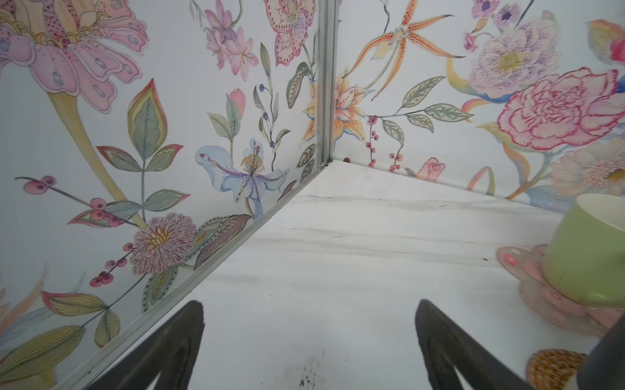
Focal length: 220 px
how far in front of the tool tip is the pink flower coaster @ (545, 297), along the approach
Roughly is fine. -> 12 centimetres
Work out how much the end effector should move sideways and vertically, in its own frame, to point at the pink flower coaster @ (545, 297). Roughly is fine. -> right: 29 centimetres, then down: 14 centimetres
